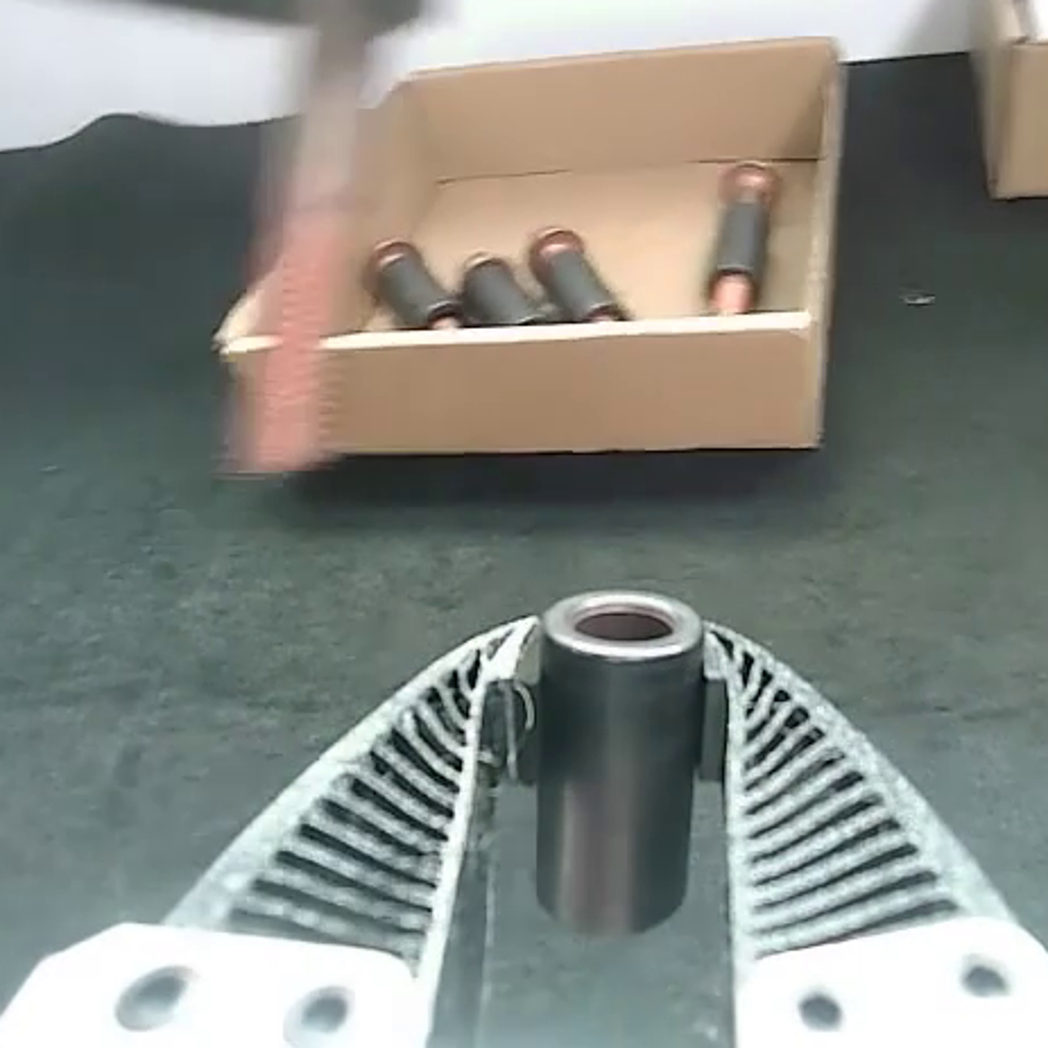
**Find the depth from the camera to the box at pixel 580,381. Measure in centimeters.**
26.2 cm.

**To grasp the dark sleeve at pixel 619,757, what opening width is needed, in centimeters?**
2.0 cm.

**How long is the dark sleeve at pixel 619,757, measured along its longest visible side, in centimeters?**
4.0 cm.

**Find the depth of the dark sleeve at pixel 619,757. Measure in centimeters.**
11.5 cm.

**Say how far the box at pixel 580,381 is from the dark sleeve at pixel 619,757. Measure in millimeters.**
159 mm.

